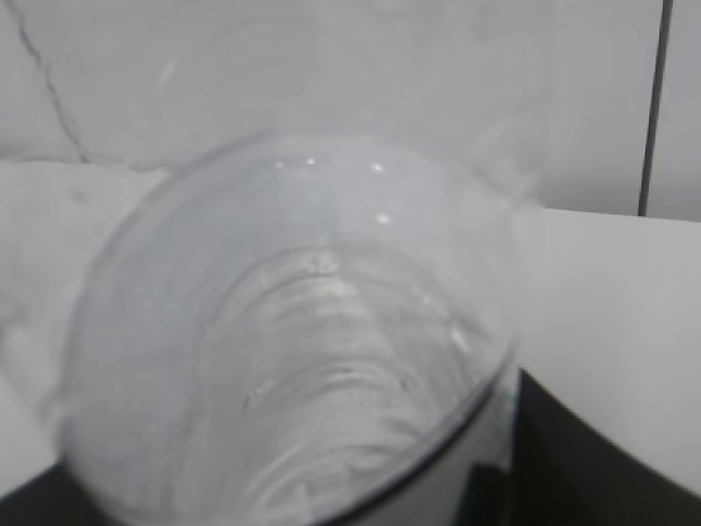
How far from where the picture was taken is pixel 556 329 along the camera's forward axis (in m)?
0.285

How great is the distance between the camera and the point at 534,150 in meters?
0.341

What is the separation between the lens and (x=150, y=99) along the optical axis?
43.8 cm

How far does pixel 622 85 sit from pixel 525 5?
61 millimetres

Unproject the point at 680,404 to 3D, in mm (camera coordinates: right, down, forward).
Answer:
(127, 55, 246)

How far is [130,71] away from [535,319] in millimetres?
319

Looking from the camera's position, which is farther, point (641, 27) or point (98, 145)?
point (98, 145)

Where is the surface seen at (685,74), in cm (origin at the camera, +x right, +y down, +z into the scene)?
(15.5, -8.7, 28.9)

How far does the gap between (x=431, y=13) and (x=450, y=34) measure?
15 millimetres

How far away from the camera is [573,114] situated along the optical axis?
1.052ft

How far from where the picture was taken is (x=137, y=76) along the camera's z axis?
429mm

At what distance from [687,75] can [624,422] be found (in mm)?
162

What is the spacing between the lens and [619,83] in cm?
30.2

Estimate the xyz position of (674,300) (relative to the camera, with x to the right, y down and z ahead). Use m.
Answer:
(0.147, 0.017, 0.286)

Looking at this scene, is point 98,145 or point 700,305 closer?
point 700,305

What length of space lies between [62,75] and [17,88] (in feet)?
0.198

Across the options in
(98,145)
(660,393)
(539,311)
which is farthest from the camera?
(98,145)

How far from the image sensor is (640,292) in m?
0.293

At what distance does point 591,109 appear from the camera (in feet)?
1.035

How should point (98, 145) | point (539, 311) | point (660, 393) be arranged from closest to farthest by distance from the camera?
point (660, 393), point (539, 311), point (98, 145)

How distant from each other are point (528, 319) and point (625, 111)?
116 mm

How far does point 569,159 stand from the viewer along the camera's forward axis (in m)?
0.338
